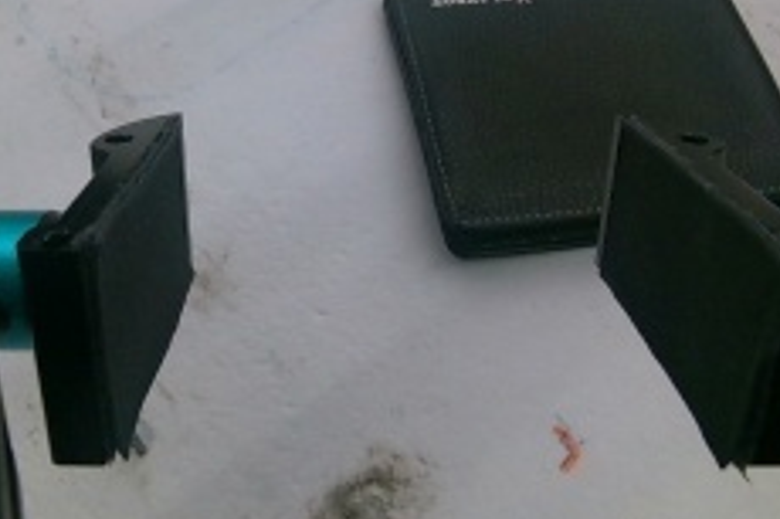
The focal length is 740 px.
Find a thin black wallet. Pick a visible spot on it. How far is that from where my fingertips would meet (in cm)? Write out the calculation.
Where the fingertips would meet: pixel (395, 208), depth ≈ 11.4 cm
Thin black wallet: pixel (544, 49), depth ≈ 23.5 cm
Forward = object depth - fingertip depth = 23.5 - 11.4 = 12.1 cm
Right of the fingertips ≈ 5.8 cm
Down from the fingertips ≈ -4.3 cm
Straight-line distance = √(forward² + right² + down²) = √(12.1² + 5.8² + (-4.3)²) = 14.1 cm
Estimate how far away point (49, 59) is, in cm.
24.6
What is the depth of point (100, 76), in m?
0.243
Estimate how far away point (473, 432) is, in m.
0.194
